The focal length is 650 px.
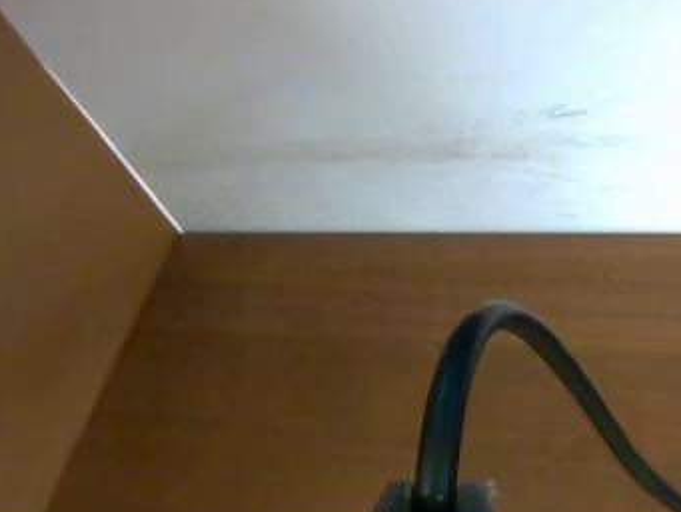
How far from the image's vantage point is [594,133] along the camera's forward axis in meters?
0.602

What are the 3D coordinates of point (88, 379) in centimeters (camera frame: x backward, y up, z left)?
(-78.2, -14.1, 28.1)

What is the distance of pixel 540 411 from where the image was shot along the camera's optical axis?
0.601 metres

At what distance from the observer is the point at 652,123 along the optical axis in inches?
22.53

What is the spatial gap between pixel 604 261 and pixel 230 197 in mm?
459

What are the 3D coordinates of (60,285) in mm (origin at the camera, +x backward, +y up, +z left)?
(-751, -33, 295)

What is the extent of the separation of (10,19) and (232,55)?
223 millimetres

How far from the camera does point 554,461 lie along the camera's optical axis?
56.7cm

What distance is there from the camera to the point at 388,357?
2.285 ft

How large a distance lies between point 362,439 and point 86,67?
0.477 metres

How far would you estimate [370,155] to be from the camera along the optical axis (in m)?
0.711

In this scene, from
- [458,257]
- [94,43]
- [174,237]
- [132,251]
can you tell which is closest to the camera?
[94,43]

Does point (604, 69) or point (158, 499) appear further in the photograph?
point (158, 499)

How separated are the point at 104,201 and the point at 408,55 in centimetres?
41.5

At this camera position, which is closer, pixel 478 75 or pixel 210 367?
pixel 478 75

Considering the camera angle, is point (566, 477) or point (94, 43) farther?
point (94, 43)

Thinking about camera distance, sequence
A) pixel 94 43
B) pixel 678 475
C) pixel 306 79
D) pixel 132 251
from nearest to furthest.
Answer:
pixel 678 475 < pixel 306 79 < pixel 94 43 < pixel 132 251

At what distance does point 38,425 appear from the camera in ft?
2.354

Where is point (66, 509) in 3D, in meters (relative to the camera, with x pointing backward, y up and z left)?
(-0.712, -0.264, 0.281)

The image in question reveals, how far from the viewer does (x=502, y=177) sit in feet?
2.242

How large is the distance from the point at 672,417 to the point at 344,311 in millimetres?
370

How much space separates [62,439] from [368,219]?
0.416 meters

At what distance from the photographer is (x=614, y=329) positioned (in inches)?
24.69
